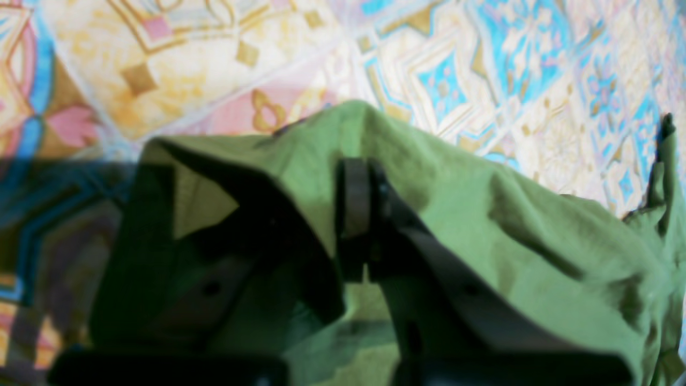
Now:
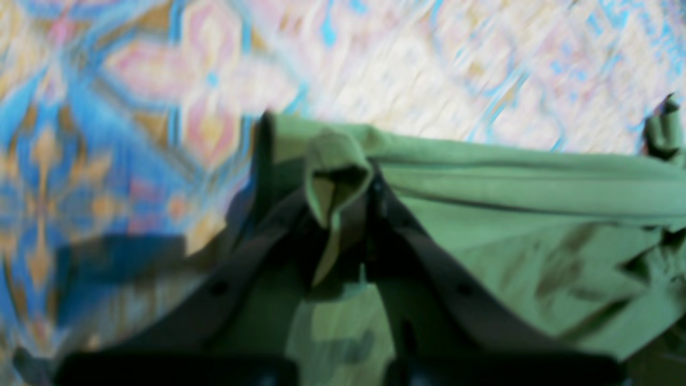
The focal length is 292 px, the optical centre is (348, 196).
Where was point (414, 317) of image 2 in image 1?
on the gripper
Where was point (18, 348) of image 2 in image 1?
out of view
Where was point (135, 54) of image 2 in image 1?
out of view
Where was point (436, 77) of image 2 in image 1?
hidden
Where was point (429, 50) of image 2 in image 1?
hidden
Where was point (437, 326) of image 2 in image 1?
on the gripper
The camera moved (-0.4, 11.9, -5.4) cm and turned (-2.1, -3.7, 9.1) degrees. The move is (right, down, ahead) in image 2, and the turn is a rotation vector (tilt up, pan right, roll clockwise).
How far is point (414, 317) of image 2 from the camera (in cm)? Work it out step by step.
Match in image 1: it moves with the camera, so can't triangulate
Depth by eye ≈ 7.7 cm
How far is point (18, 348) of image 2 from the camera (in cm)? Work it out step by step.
Match in image 1: out of view, so can't triangulate
Depth by eye ≈ 11.2 cm
